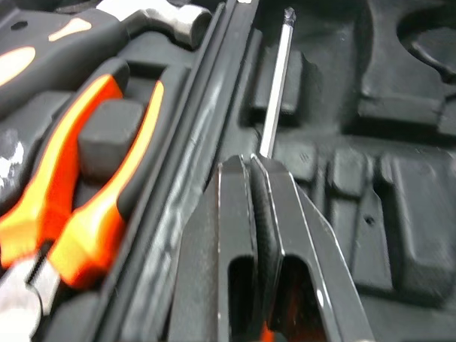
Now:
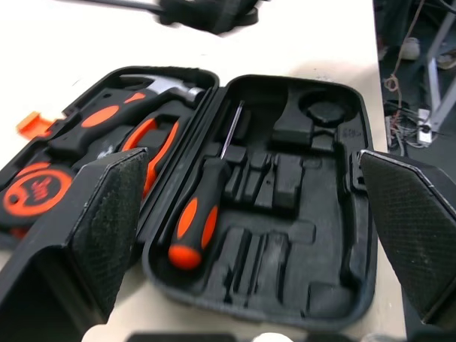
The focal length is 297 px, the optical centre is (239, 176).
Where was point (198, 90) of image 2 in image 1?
[197, 10]
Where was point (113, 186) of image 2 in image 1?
on the gripper
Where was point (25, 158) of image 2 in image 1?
out of view
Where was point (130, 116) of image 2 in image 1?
[64, 70]
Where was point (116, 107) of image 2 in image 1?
[32, 52]
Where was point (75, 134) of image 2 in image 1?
out of view
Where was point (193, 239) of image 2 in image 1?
out of view
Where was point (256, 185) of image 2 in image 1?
[351, 234]
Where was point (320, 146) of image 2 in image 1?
[454, 127]
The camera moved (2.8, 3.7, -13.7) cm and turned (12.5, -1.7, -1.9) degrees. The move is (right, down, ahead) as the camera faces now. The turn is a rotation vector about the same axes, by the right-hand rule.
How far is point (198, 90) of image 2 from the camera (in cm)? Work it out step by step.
Match in image 1: (197, 10)
Lens distortion: small
Corrected for the turn = (197, 10) rotated by (-12.5, 1.7, 1.9) degrees = (213, 86)
Disparity in x = 213 − 198 = 15 px
Pixels from centre = 213 − 239 = -26 px
Depth = (focal length × move right − pixels from centre × move ahead) ÷ disparity = (297 × 2.8 − (-26) × (-13.7)) ÷ 15 = (831.6 − 356.2) ÷ 15 = 475.4 ÷ 15 = 31.7 cm
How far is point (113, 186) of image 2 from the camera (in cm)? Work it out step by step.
Match in image 1: it moves with the camera, so can't triangulate
Estimated depth ≈ 7.0 cm
